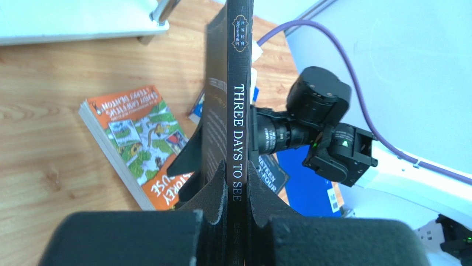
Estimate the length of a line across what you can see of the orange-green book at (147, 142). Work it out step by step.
Actual size ≈ 13.2 cm
Opposite edges: (112, 164), (178, 123)
Apparent size = √((178 − 112)² + (164 − 123)²) = 78 px
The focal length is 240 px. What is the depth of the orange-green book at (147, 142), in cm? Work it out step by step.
Distance from the camera = focal length × actual size / apparent size = 240 × 13.2 / 78 = 40.6 cm
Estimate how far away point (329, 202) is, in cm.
74.9
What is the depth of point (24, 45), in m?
0.34
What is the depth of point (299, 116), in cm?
30.2
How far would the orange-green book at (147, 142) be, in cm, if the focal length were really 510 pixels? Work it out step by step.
Distance from the camera = focal length × actual size / apparent size = 510 × 13.2 / 78 = 86.3 cm
